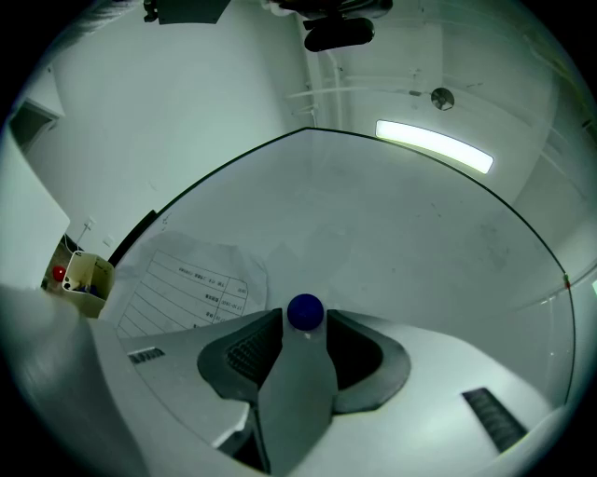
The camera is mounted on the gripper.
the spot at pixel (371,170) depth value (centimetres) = 25
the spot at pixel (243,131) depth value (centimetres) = 145
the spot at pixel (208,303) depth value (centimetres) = 12
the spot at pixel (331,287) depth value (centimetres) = 13
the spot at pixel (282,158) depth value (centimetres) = 32
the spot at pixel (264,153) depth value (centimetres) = 35
